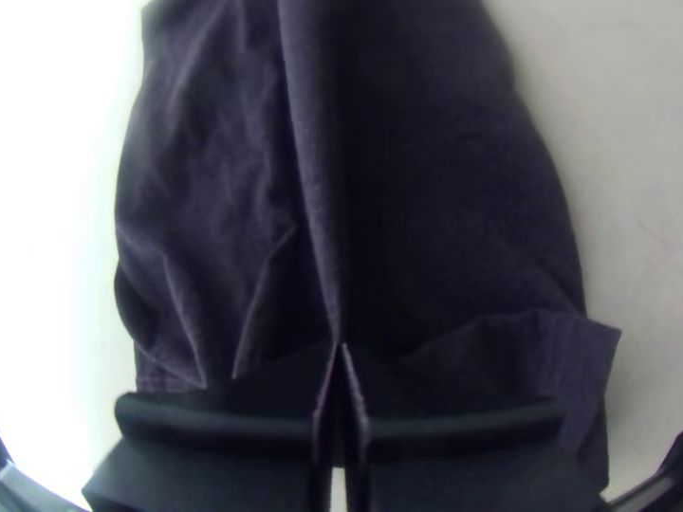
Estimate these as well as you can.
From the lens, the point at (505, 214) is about 4.8 inches away.
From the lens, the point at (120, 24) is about 8.6 inches away.
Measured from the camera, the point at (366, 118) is 5.3 inches away.
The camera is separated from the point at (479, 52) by 4.8 inches.
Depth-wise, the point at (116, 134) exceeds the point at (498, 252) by 3.1 inches.
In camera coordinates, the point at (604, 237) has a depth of 4.3 inches.
